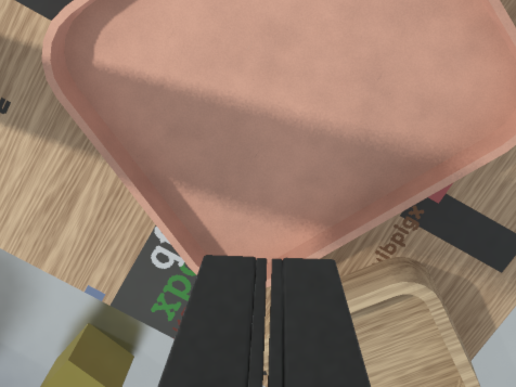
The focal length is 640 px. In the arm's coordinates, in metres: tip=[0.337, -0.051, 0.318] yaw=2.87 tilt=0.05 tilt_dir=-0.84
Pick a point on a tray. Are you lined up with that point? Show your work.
Tray: at (295, 63)
Spot straight below the gripper: (296, 42)
Gap right in the picture ~ 0.000 m
Gap up in the picture ~ -0.011 m
Picture right, in the arm's axes = (cos(yaw), sin(yaw)) = (cos(2.87), sin(2.87)) = (-0.963, 0.268)
Picture up, in the arm's axes = (-sin(yaw), cos(yaw)) = (-0.268, -0.963)
Move = gap right * picture right + gap up * picture up = 0.000 * (-0.963, 0.268) + (-0.011) * (-0.268, -0.963) = (0.003, 0.011) m
New position = tip + move = (0.337, -0.051) + (0.003, 0.011) = (0.340, -0.040) m
Length of the move = sqrt(0.003**2 + 0.011**2) = 0.011 m
Lined up (within 0.02 m)? 0.011 < 0.02, so yes
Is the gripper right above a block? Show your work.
Block: at (90, 362)
Spot straight below the gripper: (296, 42)
Gap right in the picture ~ -0.114 m
Gap up in the picture ~ -0.191 m
Picture right, in the arm's axes = (cos(yaw), sin(yaw)) = (cos(2.87), sin(2.87)) = (-0.963, 0.268)
Picture up, in the arm's axes = (-sin(yaw), cos(yaw)) = (-0.268, -0.963)
Move = gap right * picture right + gap up * picture up = -0.114 * (-0.963, 0.268) + (-0.191) * (-0.268, -0.963) = (0.161, 0.153) m
New position = tip + move = (0.337, -0.051) + (0.161, 0.153) = (0.498, 0.102) m
Length of the move = sqrt(0.161**2 + 0.153**2) = 0.222 m
Lined up (within 0.02 m)? 0.222 >= 0.02, so no
